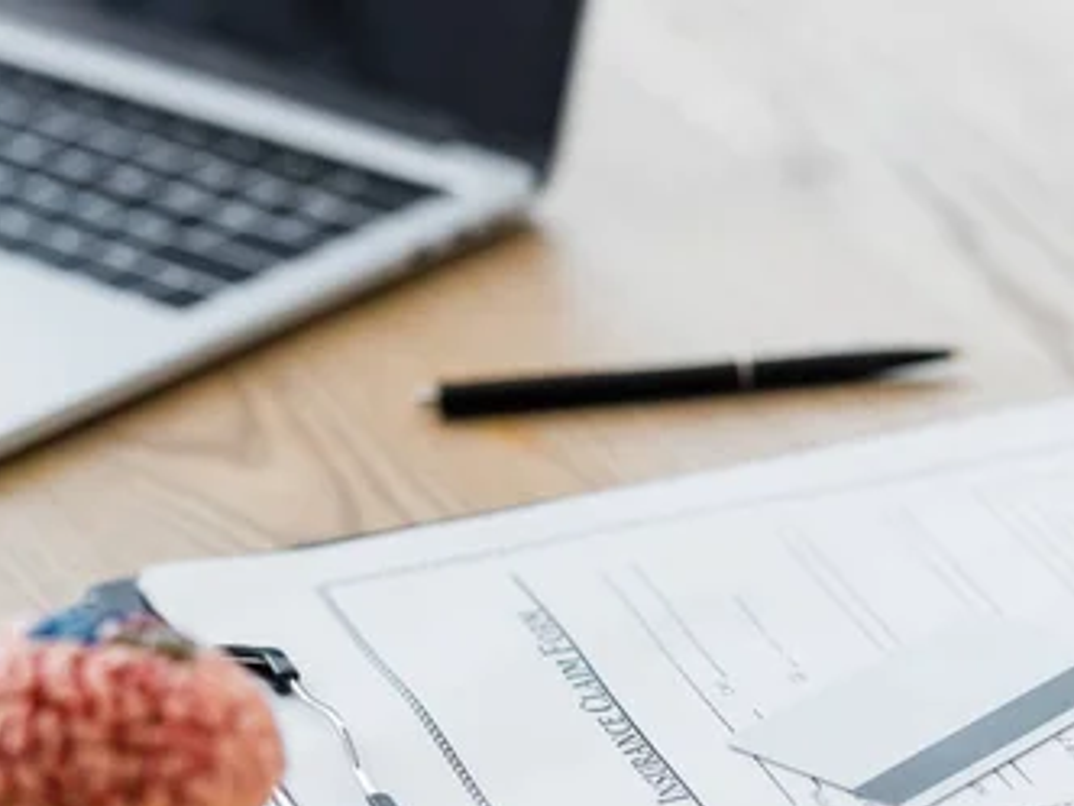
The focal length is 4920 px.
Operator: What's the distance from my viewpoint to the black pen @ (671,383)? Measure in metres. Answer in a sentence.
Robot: Measured from the camera, the black pen @ (671,383) is 1.30 metres away.
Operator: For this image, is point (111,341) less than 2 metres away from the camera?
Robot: Yes
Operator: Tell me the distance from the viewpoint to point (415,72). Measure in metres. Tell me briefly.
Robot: The range from the camera to point (415,72) is 1.41 metres.
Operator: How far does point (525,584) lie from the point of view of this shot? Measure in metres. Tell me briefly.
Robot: The photo places point (525,584) at a depth of 1.18 metres.
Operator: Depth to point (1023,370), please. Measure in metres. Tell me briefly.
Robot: The z-distance from the camera to point (1023,370) is 1.32 metres.
